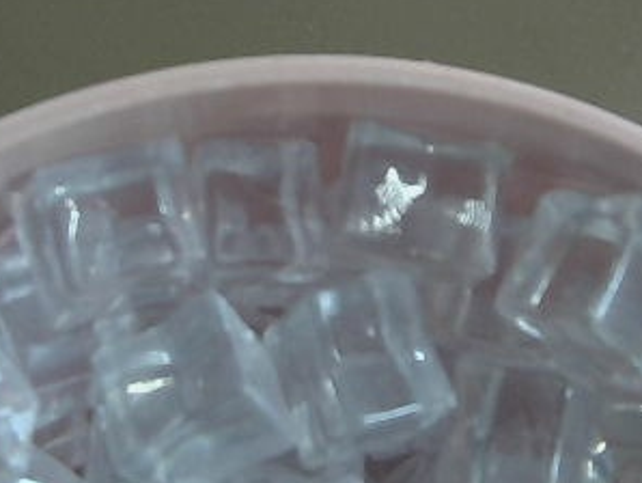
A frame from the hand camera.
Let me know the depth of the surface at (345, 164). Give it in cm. about 15.1 cm
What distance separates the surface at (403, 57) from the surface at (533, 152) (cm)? about 8.9 cm
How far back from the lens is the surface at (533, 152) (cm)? about 14.1 cm
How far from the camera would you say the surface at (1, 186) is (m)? about 0.138 m
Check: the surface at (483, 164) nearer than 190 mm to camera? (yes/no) yes
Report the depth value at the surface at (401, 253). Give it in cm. about 15.5 cm
